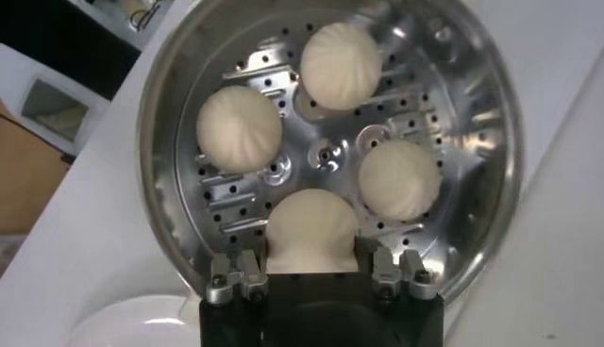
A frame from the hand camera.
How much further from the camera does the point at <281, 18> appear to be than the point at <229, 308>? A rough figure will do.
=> approximately 6 in
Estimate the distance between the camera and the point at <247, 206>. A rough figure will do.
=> approximately 12 in
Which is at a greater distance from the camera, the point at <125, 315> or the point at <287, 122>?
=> the point at <125, 315>
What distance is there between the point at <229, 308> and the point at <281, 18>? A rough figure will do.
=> approximately 10 in
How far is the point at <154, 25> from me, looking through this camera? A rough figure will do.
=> approximately 37 in
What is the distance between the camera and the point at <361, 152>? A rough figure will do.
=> approximately 12 in
